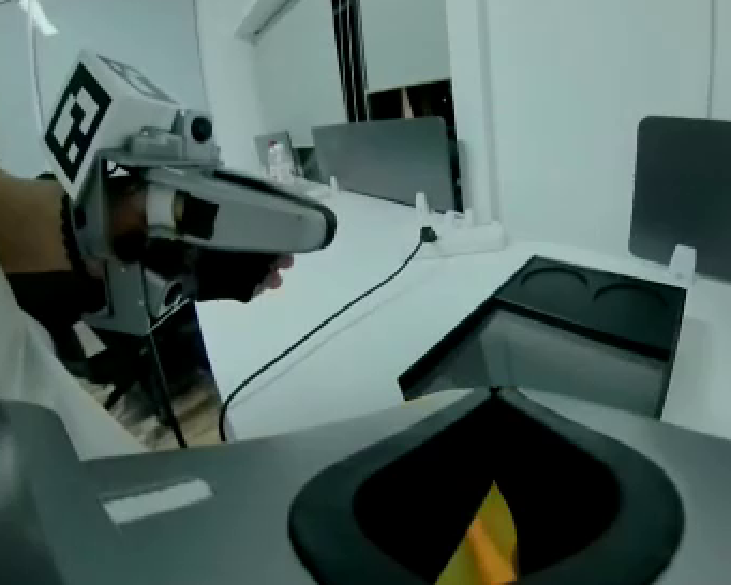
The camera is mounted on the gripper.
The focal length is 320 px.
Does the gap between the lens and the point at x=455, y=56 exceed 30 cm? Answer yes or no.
Yes.
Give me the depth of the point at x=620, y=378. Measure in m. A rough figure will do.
I'd say 0.22 m.
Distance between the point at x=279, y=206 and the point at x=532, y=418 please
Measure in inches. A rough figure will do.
Roughly 6 in in a straight line.
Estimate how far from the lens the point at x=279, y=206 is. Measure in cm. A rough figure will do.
I'd estimate 18 cm.
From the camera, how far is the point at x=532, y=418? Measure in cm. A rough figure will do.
About 9 cm from the camera.
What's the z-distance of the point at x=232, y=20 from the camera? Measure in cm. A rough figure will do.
It's about 200 cm away.
